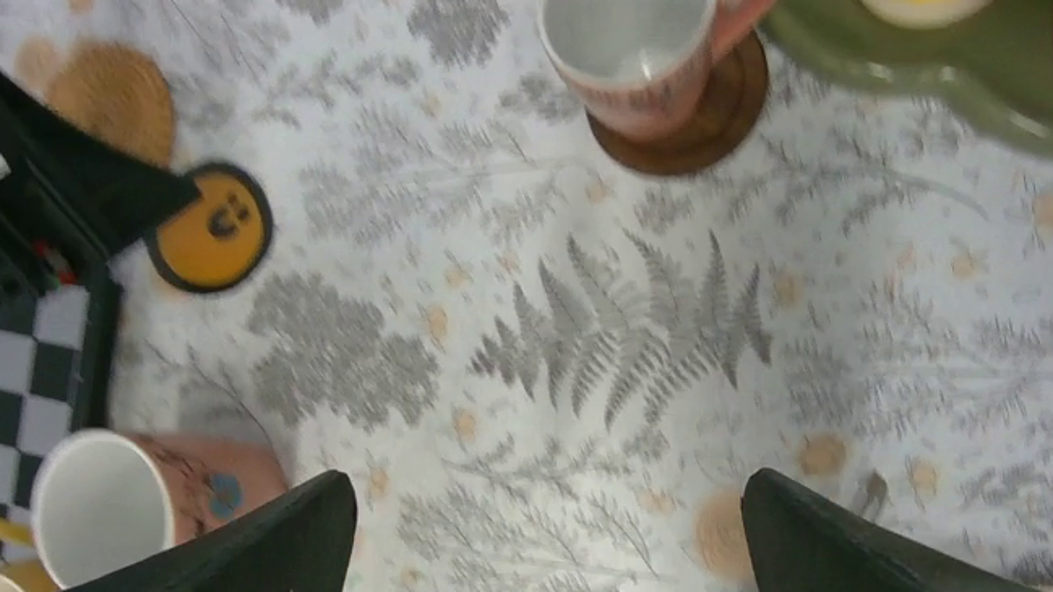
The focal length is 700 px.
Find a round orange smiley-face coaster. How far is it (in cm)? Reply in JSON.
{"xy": [208, 247], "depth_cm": 42.5}
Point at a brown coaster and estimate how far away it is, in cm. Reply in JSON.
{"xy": [675, 154], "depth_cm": 34.6}
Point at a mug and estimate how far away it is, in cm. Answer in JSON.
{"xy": [633, 49], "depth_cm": 28.4}
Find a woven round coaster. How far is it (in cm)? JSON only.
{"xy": [107, 93], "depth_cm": 44.1}
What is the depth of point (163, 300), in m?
0.435
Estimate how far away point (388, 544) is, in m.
0.395
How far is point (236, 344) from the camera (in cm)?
42.1
